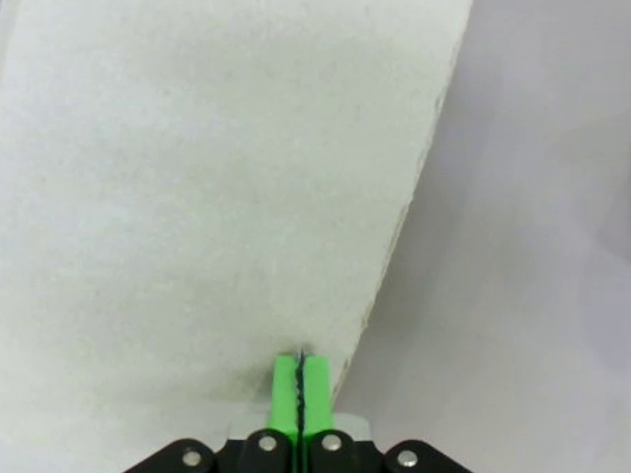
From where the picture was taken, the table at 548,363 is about 221mm away.
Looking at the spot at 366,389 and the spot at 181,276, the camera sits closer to the spot at 181,276.
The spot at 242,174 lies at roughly 116mm from the camera.
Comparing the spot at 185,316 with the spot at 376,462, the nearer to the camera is the spot at 376,462.
